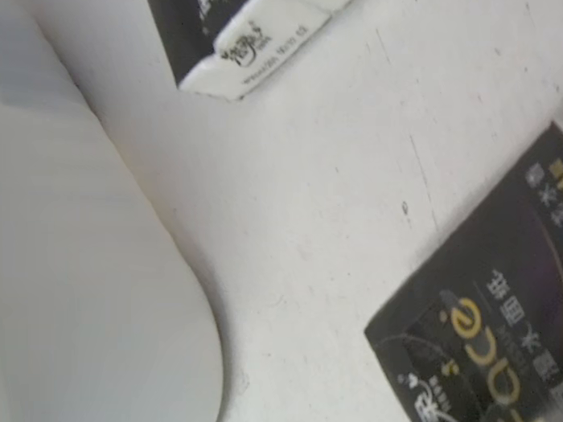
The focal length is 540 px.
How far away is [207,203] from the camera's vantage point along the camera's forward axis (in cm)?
19.6

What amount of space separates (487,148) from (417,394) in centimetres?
5.1

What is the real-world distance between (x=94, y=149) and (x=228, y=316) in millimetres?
69

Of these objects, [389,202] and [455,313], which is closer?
[455,313]

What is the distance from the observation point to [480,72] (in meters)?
0.11

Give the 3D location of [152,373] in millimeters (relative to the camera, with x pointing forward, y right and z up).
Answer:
(179, -34, -44)

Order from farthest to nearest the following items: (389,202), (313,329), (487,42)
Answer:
(313,329) → (389,202) → (487,42)

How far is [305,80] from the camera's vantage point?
0.15 m

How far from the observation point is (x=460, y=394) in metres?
0.09

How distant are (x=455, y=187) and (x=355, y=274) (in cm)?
4.0

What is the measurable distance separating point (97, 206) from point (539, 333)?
14.9 centimetres

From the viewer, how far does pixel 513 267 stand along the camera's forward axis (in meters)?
0.08

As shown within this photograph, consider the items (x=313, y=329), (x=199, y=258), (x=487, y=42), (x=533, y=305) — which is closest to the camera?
(x=533, y=305)

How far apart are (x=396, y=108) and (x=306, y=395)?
0.09 meters

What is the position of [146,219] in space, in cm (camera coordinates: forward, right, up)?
(20.2, -3.9, -0.3)

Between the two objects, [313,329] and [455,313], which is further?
[313,329]

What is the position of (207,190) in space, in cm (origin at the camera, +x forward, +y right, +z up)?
(19.5, -2.1, 0.6)

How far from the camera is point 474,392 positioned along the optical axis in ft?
0.30

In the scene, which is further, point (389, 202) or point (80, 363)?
point (80, 363)

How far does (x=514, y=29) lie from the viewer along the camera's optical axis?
0.10 m

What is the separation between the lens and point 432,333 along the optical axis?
0.10 m

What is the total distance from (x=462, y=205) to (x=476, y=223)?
30 mm

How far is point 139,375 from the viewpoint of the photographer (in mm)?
177
